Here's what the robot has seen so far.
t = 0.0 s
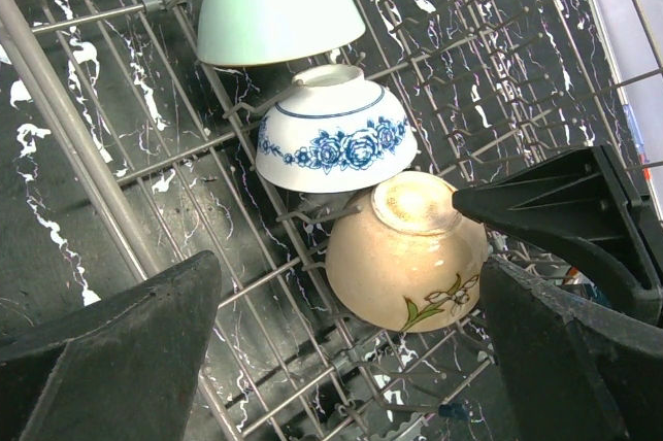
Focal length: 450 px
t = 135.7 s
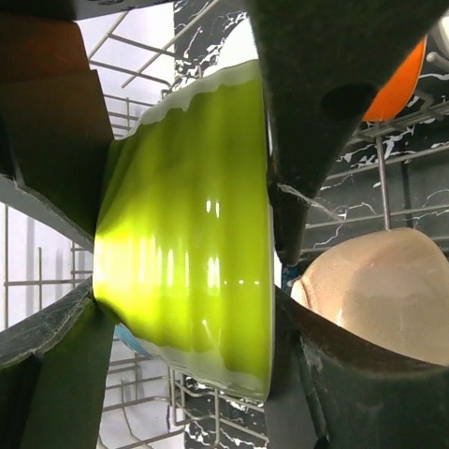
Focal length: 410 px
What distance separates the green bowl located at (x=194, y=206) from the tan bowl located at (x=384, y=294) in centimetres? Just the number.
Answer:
14.0
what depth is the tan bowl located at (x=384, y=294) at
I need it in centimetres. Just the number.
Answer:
19.4
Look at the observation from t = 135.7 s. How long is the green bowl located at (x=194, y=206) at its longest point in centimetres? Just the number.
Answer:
7.7
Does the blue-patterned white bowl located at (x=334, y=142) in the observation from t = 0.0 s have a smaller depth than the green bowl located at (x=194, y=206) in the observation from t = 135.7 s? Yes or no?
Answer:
no
